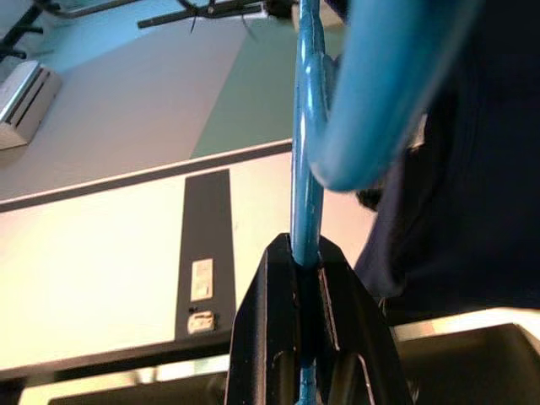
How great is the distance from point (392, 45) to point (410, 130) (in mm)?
14

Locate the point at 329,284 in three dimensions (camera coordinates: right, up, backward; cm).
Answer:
(1.3, -2.0, -7.7)

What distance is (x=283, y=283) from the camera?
7.6 centimetres

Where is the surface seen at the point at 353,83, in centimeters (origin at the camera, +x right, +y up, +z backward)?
(1.7, 2.3, -6.8)

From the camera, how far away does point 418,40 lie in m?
0.05

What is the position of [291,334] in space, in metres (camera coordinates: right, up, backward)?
(0.004, -0.026, -0.065)

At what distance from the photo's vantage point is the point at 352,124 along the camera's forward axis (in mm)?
85

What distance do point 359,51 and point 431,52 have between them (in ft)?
0.06

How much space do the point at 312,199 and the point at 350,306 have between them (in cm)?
2.4

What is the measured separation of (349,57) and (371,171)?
0.078ft

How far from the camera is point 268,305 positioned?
7.0cm

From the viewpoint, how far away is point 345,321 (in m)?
0.07

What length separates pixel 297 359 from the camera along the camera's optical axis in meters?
0.06

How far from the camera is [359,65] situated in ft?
0.21

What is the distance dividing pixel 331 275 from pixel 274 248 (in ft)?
0.05

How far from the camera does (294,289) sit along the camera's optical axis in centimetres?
7.5

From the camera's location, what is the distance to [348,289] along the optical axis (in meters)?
0.07
